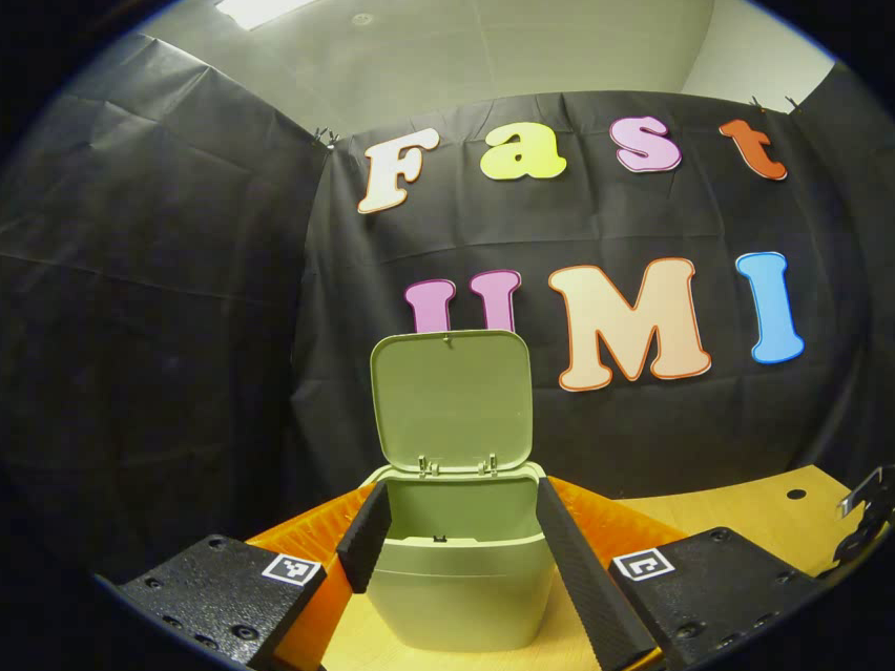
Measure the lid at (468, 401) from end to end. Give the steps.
Actual size ≈ 18.6 cm
Endpoints: (375, 407), (532, 398)
Apparent size = √((532 − 375)² + (407 − 398)²) = 157 px
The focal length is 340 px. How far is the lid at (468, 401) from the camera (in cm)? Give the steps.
Depth = focal length × actual size / apparent size = 340 × 18.6 / 157 = 40.3 cm
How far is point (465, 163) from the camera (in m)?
0.795
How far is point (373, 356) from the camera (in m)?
0.379
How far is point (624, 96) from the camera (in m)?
0.656
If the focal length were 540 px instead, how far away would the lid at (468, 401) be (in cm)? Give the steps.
Depth = focal length × actual size / apparent size = 540 × 18.6 / 157 = 64.0 cm
